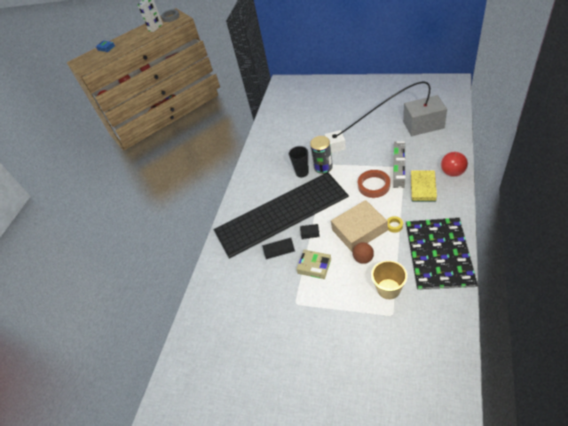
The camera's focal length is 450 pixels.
[INFO] dist the sponge near (423, 185) to the surface at (478, 244): 0.82 metres
[INFO] the surface at (445, 150) depth (from camera): 1.53 metres
[INFO] the sponge near (423, 185) camera depth: 1.41 metres
[INFO] range to the can near (321, 154): 1.48 metres
[INFO] true distance the box near (398, 165) to the can near (321, 154): 0.25 metres
[INFO] camera-nearest of the surface at (193, 160) and the box near (398, 165): the box near (398, 165)
